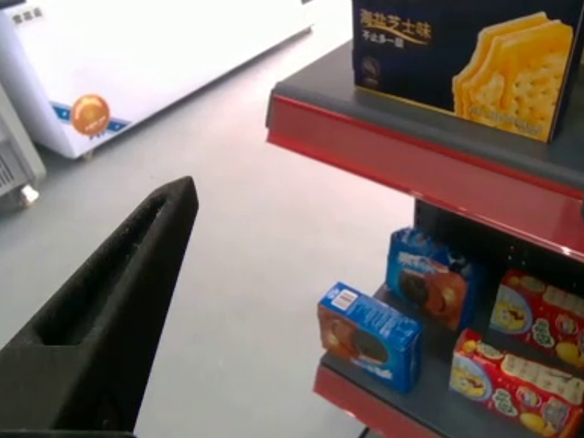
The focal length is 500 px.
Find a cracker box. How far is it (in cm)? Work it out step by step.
Position in the image: (472, 37)
Opposite edges: (351, 28), (579, 54)
Size in pixels = √((579 − 351)² + (54 − 28)²) = 229 px
Real size ≈ 15.5 cm
Distance from the camera = focal length × real size ÷ size in pixels = 500 × 15.5 ÷ 229 = 33.8 cm
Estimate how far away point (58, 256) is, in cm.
143.2
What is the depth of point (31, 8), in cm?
150.9
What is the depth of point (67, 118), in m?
1.707
